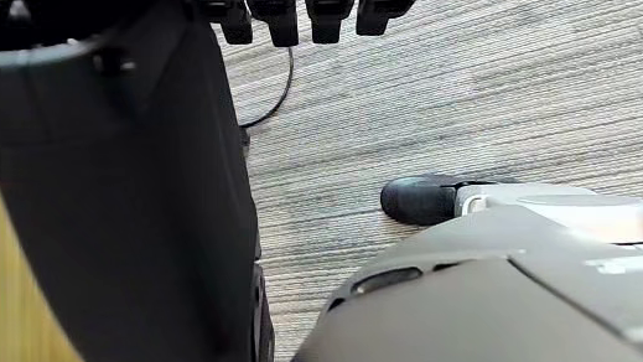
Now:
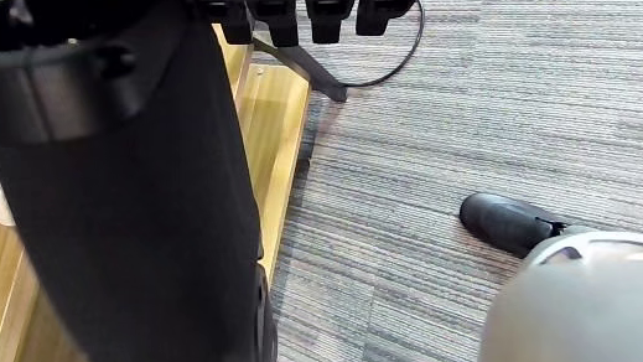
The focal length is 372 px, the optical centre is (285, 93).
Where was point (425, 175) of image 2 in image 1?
[342, 183]
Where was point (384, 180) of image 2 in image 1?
[309, 202]
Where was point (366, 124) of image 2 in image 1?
[275, 156]
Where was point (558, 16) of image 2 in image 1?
hidden
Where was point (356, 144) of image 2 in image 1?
[273, 178]
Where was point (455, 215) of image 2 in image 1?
[379, 209]
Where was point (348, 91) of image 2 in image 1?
[248, 131]
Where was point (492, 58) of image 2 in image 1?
[357, 59]
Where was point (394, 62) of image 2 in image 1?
[279, 90]
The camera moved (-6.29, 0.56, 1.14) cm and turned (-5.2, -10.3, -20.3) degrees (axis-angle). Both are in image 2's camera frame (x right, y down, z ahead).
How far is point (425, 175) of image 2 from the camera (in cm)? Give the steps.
Match in image 1: (342, 183)
Lens distortion: small
With the camera's turn undone = (342, 183) rotated by (5.2, 10.3, 20.3) degrees = (380, 177)
Shift in x = 380 - 425 = -45 px
Pixels from centre = 380 - 285 = 95 px
Depth = (focal length * move right - pixels from centre * move ahead) / shift = (372 * (-6.29) - 95 * 1.14) / (-45) = (-2339.88 - 108.3) / (-45) = -2448.18 / (-45) = 54.4 cm
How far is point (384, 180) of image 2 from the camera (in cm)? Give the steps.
Match in image 1: (309, 202)
Lens distortion: small
With the camera's turn undone = (309, 202) rotated by (5.2, 10.3, 20.3) degrees = (341, 182)
Shift in x = 341 - 384 = -43 px
Pixels from centre = 341 - 285 = 56 px
Depth = (focal length * move right - pixels from centre * move ahead) / shift = (372 * (-6.29) - 56 * 1.14) / (-43) = (-2339.88 - 63.84) / (-43) = -2403.72 / (-43) = 55.9 cm
